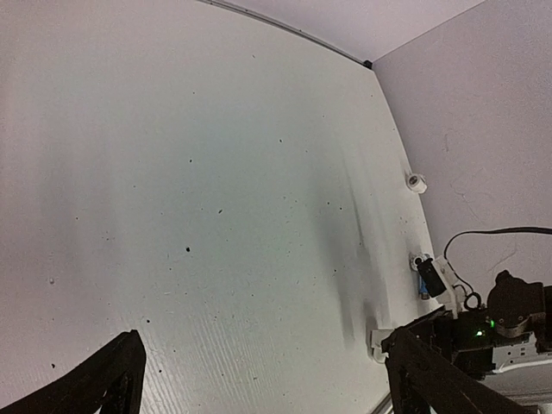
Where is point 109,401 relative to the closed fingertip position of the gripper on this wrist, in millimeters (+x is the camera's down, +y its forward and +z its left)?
(16, -20, 54)

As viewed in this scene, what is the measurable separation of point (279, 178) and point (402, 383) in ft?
1.03

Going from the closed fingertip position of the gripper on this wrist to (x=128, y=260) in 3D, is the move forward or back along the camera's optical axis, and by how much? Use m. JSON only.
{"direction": "forward", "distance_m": 0.139}

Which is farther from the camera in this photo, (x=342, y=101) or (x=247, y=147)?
(x=342, y=101)

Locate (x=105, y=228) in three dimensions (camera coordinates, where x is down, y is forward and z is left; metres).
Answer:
(0.023, 0.226, 0.141)

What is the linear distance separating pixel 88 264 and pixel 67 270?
0.75 inches

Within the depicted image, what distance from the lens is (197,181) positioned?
29.9 cm

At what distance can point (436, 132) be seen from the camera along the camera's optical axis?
26.28 inches

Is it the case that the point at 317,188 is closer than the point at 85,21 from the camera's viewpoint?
No

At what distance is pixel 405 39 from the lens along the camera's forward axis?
659 mm

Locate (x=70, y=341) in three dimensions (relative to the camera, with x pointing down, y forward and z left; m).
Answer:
(0.111, 0.180, 0.159)

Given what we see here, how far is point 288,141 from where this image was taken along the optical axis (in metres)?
0.41

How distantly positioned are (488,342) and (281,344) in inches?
10.40

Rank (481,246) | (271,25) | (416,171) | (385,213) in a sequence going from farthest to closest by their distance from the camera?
(416,171) > (481,246) > (385,213) > (271,25)

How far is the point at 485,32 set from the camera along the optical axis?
513 millimetres

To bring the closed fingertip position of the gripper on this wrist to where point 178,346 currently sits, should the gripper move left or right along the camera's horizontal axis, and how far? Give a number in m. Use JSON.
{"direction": "left", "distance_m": 0.083}

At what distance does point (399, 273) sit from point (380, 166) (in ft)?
0.73

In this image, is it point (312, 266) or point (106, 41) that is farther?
point (312, 266)

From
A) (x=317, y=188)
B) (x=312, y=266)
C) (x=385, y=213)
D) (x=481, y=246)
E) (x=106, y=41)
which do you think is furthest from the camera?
(x=481, y=246)

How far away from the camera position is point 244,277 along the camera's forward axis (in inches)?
12.00

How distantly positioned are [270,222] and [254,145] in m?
0.10

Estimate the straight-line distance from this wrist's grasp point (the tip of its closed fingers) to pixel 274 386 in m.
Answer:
0.25

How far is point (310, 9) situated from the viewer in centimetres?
51.0

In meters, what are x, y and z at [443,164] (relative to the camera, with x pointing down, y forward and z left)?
(-0.097, 0.664, -0.452)

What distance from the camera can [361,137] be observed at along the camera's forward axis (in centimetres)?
56.2

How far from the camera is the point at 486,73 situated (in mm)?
539

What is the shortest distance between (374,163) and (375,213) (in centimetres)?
11.4
